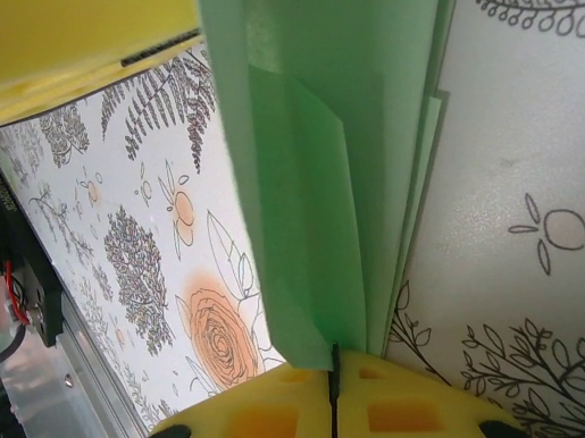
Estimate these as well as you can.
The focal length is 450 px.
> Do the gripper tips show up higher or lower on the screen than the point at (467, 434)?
Higher.
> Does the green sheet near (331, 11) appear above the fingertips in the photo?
Yes.
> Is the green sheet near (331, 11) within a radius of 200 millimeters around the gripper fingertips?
Yes.
